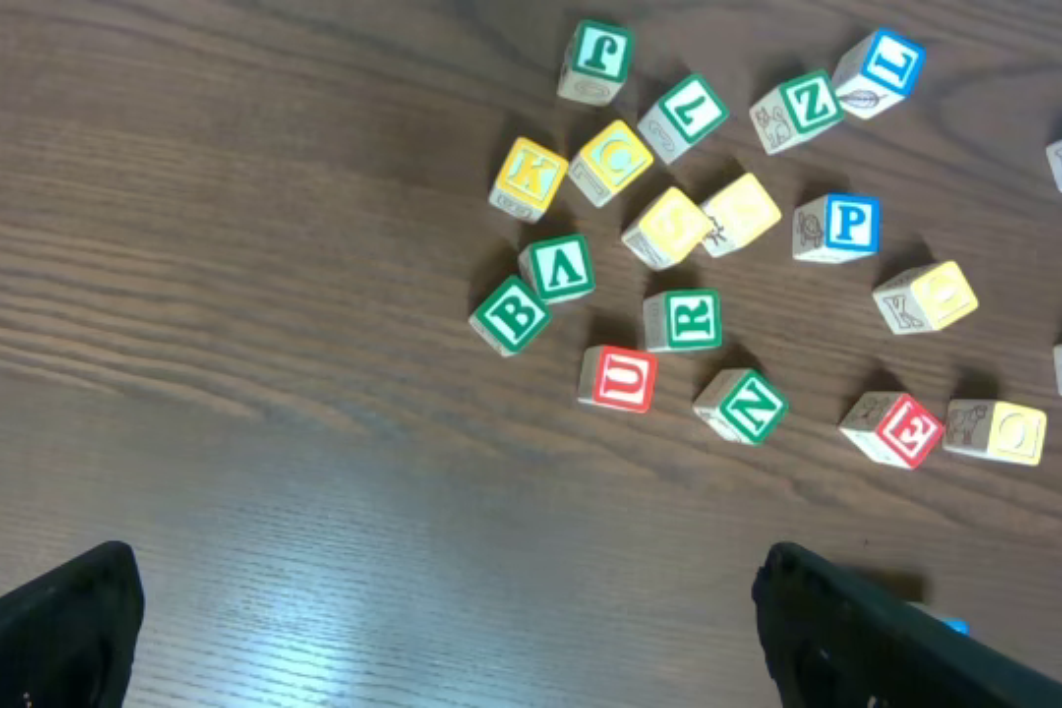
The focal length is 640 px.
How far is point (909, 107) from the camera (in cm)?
37.9
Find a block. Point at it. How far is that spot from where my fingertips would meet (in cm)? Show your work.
Where the fingertips would meet: pixel (436, 582), depth ~ 9.5 cm
Block: pixel (996, 429), depth ~ 33.9 cm
Ahead = object depth - fingertip depth = 33.9 - 9.5 = 24.4 cm
Right of the fingertips ~ 29.8 cm
Down from the fingertips ~ 0.6 cm
Straight-line distance = sqrt(ahead**2 + right**2 + down**2) = sqrt(24.4**2 + 29.8**2 + 0.6**2) = 38.5 cm
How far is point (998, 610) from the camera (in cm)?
36.7
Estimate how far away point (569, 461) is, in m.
0.35
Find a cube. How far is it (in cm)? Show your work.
Pixel: (882, 65)
Edge pixels: (858, 46), (899, 99)
Size in the image = sqrt((899 - 858)**2 + (99 - 46)**2) = 67 px
True size ~ 3.7 cm
Depth = focal length * true size / size in the image = 640 * 3.7 / 67 = 35.3 cm
